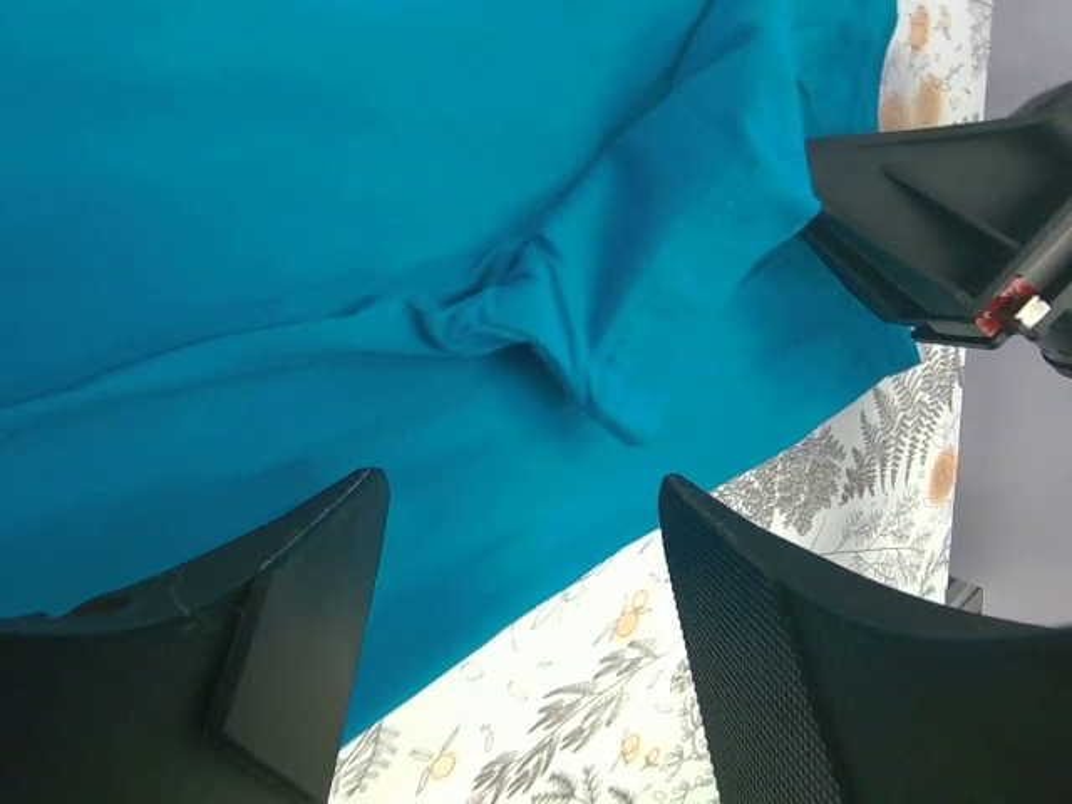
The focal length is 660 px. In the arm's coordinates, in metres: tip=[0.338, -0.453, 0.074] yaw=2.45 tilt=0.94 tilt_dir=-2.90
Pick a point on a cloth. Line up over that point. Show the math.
Cloth: at (456, 247)
Spot straight below the gripper: (416, 450)
Gap right in the picture ~ 0.014 m
Gap up in the picture ~ 0.056 m
Picture right, in the arm's axes = (cos(yaw), sin(yaw)) = (cos(2.45), sin(2.45)) = (-0.770, 0.638)
Picture up, in the arm's axes = (-sin(yaw), cos(yaw)) = (-0.638, -0.770)
Move = gap right * picture right + gap up * picture up = 0.014 * (-0.770, 0.638) + 0.056 * (-0.638, -0.770) = (-0.047, -0.034) m
Goal = tip + move = (0.338, -0.453) + (-0.047, -0.034) = (0.291, -0.487) m
Distance to move = sqrt((-0.047)**2 + (-0.034)**2) = 0.058 m
Lined up before moving (within 0.02 m)? 0.058 >= 0.02, so no
